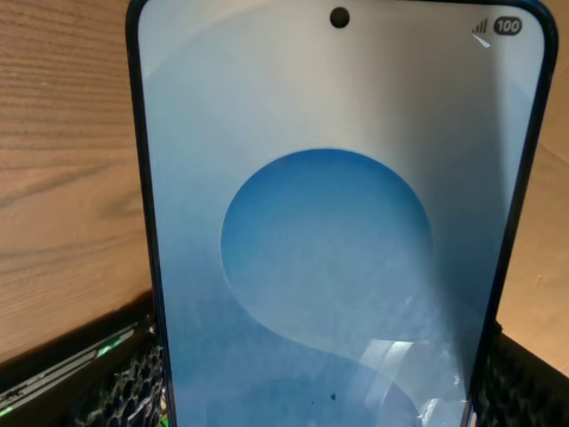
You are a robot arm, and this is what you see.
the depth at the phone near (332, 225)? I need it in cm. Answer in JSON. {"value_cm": 7.9}
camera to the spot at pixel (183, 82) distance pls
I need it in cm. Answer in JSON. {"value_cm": 7.4}
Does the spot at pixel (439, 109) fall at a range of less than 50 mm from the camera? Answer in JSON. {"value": false}
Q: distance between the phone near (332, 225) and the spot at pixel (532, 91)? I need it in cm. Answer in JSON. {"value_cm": 4.5}
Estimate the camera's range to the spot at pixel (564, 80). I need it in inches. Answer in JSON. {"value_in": 26.4}
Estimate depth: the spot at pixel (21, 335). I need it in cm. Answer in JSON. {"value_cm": 32.2}
